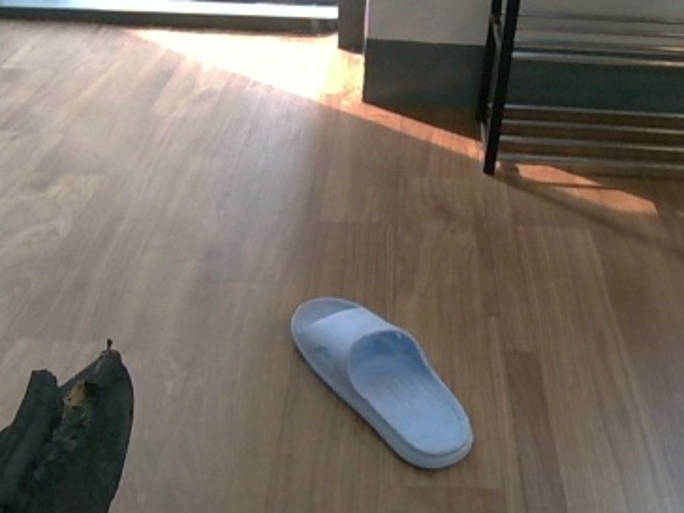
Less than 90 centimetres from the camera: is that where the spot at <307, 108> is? no
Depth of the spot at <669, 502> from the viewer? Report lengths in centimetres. Roughly 66.4 centimetres from the viewpoint.
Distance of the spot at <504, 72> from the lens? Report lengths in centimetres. 110.3 centimetres, roughly.
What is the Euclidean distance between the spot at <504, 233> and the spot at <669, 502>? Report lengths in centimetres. 42.8 centimetres
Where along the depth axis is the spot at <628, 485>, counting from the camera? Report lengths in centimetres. Roughly 67.8 centimetres from the viewpoint.
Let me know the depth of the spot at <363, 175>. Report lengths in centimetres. Depth: 113.3 centimetres.
